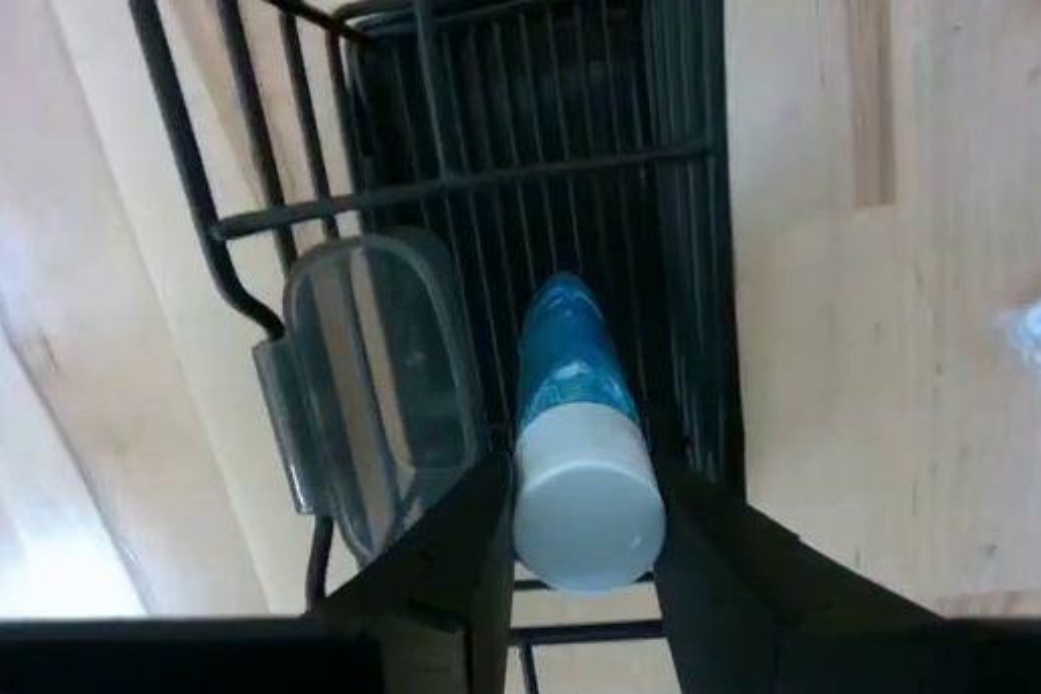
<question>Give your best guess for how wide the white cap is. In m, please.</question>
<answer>0.019 m</answer>
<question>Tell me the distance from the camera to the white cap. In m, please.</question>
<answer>0.088 m</answer>
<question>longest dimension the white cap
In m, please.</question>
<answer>0.028 m</answer>
